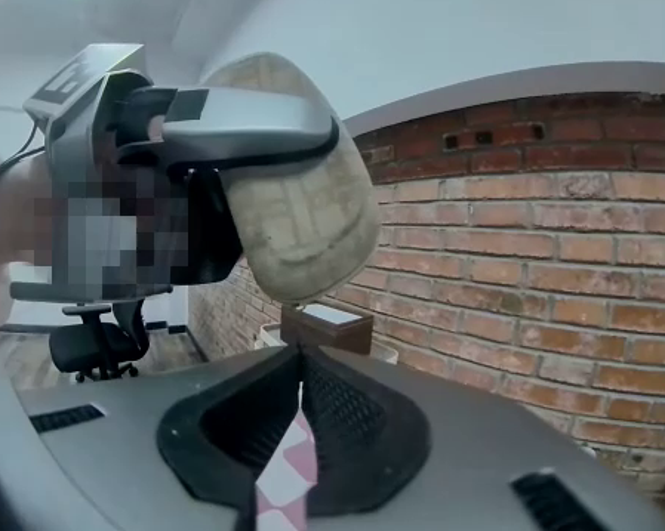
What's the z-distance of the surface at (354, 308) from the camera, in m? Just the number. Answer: 0.662
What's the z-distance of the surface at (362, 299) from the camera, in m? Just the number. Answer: 0.645
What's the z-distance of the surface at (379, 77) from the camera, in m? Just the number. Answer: 0.411
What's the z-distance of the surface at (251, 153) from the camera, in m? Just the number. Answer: 0.103
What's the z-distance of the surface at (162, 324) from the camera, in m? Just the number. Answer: 2.059
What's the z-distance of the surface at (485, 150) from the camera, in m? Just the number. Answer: 0.409
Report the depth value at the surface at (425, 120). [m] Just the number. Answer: 0.488
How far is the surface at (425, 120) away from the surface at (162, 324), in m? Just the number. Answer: 2.833
